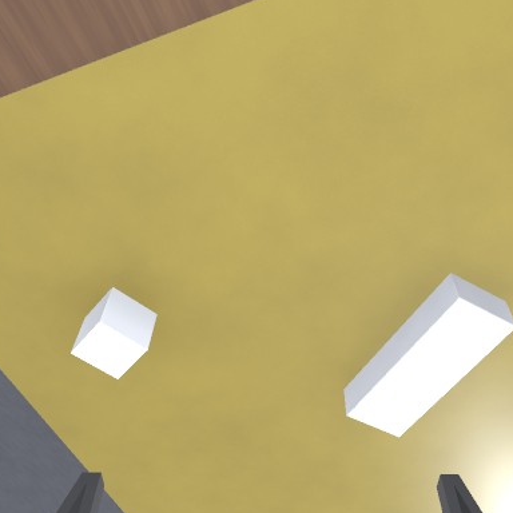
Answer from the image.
Input: If the end effector travels 40 cm straight along where it's pointed, does it stop short of the block at pixel (428, 356)?
[A] No [B] Yes
Output: A
Input: closer to the fingers: pixel (480, 414) or pixel (393, 114)
[A] pixel (393, 114) [B] pixel (480, 414)
Output: A
Input: left/right distance from the fingertips to the block at pixel (428, 356)
[A] 8.5 cm to the left [B] 8.5 cm to the right
Output: B
Input: how far r the fingers from the block at pixel (115, 333)
[A] 10.4 cm [B] 90.8 cm [C] 44.1 cm [D] 21.5 cm
Output: D
